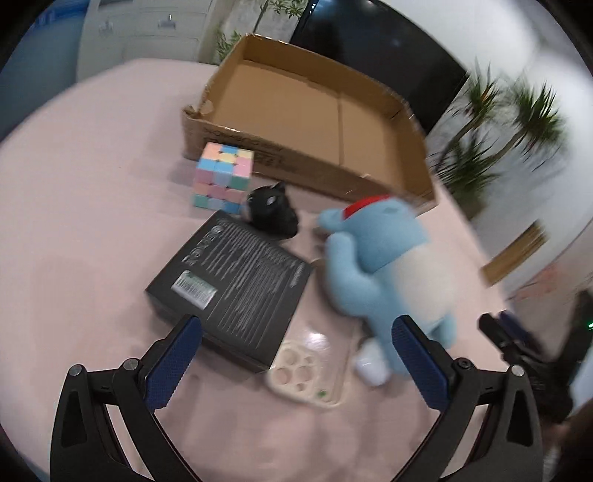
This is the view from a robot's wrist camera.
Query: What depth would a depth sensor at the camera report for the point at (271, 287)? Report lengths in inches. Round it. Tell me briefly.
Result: 7 in.
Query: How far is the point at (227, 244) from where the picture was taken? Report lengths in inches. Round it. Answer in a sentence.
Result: It's 7 in away.
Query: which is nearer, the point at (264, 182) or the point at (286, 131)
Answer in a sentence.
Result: The point at (264, 182) is nearer the lens.
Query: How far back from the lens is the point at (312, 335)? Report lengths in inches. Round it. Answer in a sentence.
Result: The point at (312, 335) sits about 7 in away.
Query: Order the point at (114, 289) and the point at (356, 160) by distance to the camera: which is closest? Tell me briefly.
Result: The point at (114, 289).
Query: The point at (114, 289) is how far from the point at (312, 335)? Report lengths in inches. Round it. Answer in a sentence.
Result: The distance is about 7 in.
